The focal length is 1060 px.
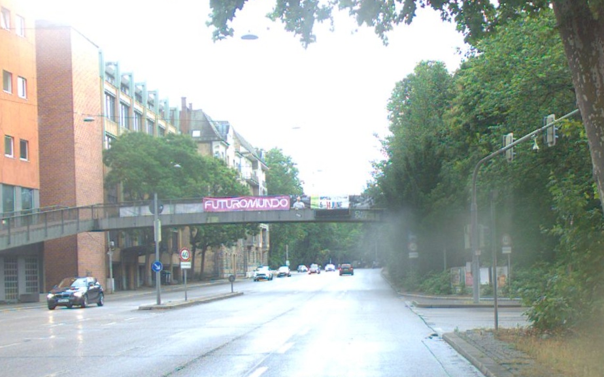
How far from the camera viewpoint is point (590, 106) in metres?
22.5

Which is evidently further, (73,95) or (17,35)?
(73,95)

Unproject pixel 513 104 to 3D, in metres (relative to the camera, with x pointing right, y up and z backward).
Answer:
(10.91, 4.16, -54.18)

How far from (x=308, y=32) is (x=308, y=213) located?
162ft

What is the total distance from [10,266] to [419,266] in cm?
2662

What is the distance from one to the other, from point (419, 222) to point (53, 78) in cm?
3189

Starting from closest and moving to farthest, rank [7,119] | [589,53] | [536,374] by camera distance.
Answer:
[536,374] < [589,53] < [7,119]

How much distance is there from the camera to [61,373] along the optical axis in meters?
16.8

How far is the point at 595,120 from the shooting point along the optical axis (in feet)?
73.5

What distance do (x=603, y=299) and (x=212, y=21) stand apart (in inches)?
355

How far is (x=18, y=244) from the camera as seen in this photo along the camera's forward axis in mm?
62560

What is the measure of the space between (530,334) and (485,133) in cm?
4777

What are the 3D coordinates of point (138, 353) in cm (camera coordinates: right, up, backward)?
(-313, -302, -2037)

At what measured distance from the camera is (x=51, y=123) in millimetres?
79490

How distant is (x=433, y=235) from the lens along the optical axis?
2430 inches

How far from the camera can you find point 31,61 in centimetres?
7371

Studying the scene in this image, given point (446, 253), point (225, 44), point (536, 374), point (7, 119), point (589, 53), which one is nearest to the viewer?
point (536, 374)

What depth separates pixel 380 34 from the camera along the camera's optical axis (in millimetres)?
28069

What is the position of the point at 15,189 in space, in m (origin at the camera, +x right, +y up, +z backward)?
(-18.66, -0.11, -70.46)

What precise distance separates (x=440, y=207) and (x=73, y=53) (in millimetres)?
33360

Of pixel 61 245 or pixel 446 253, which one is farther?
pixel 61 245

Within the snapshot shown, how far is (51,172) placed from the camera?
79235 millimetres

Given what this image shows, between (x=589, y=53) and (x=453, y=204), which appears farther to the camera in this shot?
(x=453, y=204)
